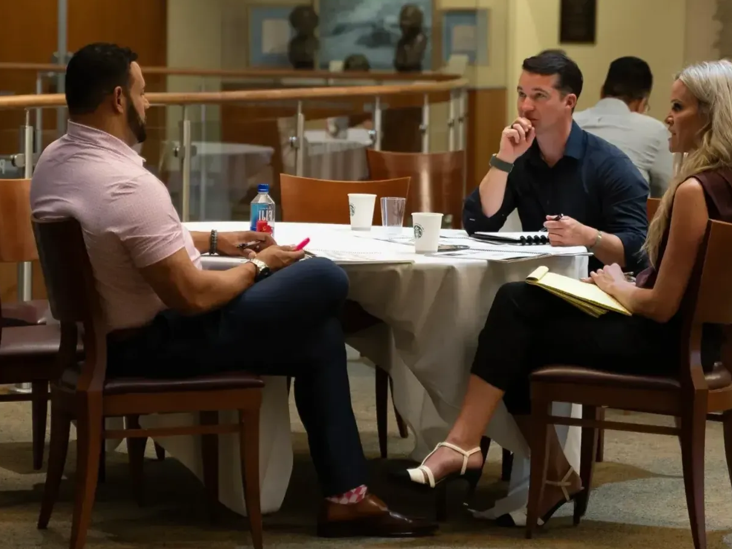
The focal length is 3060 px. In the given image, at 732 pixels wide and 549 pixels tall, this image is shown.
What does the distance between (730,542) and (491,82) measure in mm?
15185

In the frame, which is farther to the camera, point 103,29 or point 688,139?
point 103,29

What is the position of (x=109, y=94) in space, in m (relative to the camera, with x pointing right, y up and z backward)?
(-0.61, 0.43, -7.32)

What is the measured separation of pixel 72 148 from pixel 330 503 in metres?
1.11

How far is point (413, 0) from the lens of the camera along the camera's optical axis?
23.0 m

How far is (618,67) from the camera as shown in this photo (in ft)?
39.4

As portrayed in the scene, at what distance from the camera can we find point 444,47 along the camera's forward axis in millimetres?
22887

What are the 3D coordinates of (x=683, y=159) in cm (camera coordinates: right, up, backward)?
(82, 30, -792)

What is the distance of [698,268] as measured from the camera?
24.0ft

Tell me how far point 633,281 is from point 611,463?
4.42ft

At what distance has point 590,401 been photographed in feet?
24.2

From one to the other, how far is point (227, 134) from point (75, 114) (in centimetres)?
635

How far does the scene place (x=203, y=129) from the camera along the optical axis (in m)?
13.3

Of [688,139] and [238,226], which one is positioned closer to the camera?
[688,139]

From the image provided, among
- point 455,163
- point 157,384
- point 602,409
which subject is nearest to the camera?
point 157,384

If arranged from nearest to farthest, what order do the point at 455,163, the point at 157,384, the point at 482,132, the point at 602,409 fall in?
the point at 157,384 < the point at 602,409 < the point at 455,163 < the point at 482,132

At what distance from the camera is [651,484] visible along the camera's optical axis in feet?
29.4

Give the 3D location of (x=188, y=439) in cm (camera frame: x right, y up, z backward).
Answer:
(-47, -43, -805)

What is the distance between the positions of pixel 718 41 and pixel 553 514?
1258 cm

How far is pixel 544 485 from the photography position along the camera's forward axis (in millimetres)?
7759

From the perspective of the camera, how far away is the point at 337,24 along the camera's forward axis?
23117mm

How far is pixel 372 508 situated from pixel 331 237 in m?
1.28

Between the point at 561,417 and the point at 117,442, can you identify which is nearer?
the point at 561,417
